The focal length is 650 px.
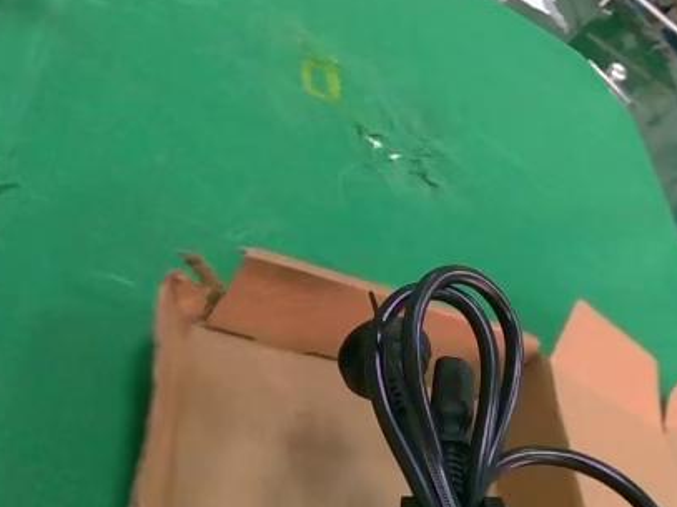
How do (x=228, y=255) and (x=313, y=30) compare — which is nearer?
(x=228, y=255)

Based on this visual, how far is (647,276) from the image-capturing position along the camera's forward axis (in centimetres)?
57.3

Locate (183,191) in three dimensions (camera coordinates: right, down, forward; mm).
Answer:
(-81, -32, 359)

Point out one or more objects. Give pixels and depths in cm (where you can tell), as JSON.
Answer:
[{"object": "cord", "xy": [446, 379]}, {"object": "box floor", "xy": [261, 479], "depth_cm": 28.4}]

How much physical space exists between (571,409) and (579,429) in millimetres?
11

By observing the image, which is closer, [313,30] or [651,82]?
[313,30]

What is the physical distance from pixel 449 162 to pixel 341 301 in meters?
0.24

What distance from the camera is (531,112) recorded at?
0.64 metres

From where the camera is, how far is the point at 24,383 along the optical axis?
0.26 metres

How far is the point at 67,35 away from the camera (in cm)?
37.7

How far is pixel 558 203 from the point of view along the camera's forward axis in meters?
0.56

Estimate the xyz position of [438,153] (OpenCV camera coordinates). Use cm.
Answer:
(7.8, -7.7, 50.6)

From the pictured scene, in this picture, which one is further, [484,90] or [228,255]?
[484,90]

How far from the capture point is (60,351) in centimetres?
27.7

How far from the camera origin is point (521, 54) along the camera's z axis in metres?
0.70

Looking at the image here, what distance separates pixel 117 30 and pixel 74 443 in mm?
251

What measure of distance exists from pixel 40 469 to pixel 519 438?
0.23 metres

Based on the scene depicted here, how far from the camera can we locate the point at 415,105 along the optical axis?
1.735ft
